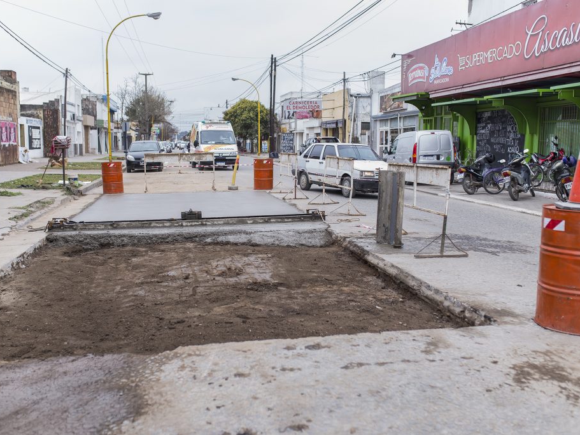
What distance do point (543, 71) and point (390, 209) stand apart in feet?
40.2

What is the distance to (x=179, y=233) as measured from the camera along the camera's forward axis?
30.8ft

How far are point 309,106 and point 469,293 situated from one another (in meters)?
49.9

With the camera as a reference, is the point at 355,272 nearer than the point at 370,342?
No

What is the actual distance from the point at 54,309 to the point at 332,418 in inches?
137

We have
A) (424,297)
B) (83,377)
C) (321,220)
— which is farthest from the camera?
(321,220)

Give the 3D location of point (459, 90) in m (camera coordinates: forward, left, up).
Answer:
(22.56, -6.75, 5.05)

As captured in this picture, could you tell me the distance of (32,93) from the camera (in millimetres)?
54523

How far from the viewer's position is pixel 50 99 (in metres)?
52.9

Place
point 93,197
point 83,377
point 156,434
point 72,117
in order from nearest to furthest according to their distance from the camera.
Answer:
point 156,434 < point 83,377 < point 93,197 < point 72,117

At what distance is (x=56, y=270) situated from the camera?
7155 mm

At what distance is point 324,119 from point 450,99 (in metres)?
29.2

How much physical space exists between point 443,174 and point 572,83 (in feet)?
38.5

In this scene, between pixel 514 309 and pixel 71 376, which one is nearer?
pixel 71 376

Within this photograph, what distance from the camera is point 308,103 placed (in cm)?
5425

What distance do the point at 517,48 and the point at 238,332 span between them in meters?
17.8

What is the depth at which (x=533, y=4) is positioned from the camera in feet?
60.0

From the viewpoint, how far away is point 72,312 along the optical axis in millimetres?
5403

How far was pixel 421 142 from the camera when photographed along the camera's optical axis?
21252mm

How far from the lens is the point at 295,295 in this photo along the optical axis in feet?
19.6

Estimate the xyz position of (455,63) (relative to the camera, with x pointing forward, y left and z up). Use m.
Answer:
(23.13, -6.77, 6.30)

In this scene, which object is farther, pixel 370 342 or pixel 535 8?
pixel 535 8

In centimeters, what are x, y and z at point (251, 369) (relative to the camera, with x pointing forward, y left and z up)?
(381, 26, -104)
